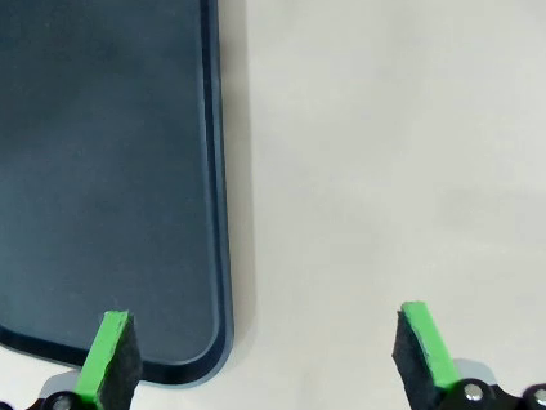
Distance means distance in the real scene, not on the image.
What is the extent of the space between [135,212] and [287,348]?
5.39 inches

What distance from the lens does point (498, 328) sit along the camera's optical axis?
27.0cm

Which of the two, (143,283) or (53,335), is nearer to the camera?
(143,283)

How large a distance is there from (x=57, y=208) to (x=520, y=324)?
12.98 inches

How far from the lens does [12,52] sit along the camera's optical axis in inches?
11.50

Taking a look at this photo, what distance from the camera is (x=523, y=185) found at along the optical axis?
245mm

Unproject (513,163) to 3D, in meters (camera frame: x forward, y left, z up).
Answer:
(0.243, -0.138, 0.023)

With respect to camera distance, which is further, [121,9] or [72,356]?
[72,356]

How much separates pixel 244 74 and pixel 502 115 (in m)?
0.15

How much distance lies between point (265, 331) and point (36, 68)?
24.3 cm

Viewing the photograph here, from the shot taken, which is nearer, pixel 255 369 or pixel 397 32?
pixel 397 32

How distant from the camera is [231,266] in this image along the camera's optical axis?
0.978 ft

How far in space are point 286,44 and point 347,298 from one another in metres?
0.16

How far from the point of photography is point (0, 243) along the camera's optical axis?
1.111 ft

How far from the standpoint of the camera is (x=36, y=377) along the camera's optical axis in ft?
1.23

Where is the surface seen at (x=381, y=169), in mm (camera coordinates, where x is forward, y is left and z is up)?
(261, -62, 20)

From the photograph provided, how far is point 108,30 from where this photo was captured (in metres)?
0.27

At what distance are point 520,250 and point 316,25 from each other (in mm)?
180

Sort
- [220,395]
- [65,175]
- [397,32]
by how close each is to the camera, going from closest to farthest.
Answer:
[397,32], [65,175], [220,395]

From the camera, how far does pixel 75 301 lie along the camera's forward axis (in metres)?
0.33

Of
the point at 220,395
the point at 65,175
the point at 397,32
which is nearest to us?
the point at 397,32

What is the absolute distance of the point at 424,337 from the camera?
0.361 ft

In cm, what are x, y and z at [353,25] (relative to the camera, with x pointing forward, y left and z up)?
(24.4, -4.5, 10.0)
